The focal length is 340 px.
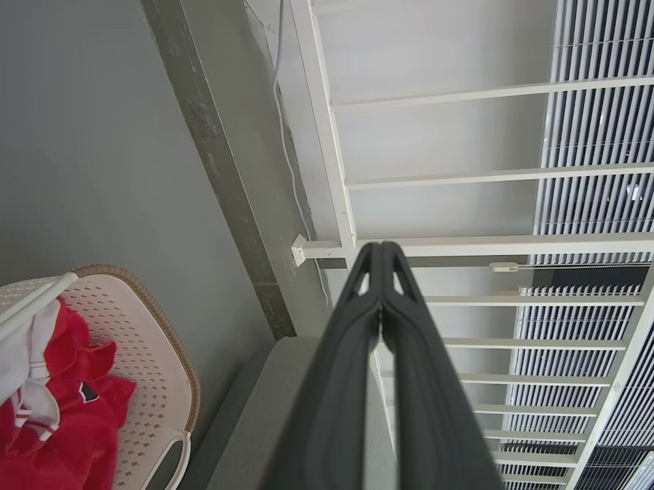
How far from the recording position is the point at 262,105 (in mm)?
808

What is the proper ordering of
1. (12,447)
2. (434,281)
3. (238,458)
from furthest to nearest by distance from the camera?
(434,281) → (238,458) → (12,447)

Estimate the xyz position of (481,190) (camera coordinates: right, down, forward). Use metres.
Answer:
(0.473, -0.167, 0.974)

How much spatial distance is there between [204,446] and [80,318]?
0.34 metres

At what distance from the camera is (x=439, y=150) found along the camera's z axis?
0.94 m

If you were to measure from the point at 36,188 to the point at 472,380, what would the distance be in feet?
3.95

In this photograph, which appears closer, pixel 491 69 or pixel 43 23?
pixel 43 23

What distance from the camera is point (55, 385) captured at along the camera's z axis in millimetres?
415

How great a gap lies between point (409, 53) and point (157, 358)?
2.791 ft

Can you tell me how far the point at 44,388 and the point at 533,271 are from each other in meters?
1.07

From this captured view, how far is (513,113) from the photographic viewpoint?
2.725 feet

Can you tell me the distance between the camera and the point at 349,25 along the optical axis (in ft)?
2.67

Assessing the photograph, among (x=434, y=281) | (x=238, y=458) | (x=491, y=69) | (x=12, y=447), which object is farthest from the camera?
(x=434, y=281)

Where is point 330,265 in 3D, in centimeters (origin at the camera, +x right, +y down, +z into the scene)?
(1.2, 7.0, 117.6)

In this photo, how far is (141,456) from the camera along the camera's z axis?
45.1cm

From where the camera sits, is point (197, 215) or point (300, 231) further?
point (300, 231)

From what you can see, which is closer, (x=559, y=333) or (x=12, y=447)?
(x=12, y=447)

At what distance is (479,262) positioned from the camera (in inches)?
39.75

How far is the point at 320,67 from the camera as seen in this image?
0.68 meters

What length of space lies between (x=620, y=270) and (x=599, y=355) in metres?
0.31

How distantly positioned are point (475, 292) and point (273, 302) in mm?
690

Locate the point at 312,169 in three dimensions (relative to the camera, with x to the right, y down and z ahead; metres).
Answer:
(-0.045, -0.237, 1.042)

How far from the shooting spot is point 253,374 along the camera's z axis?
0.73 meters
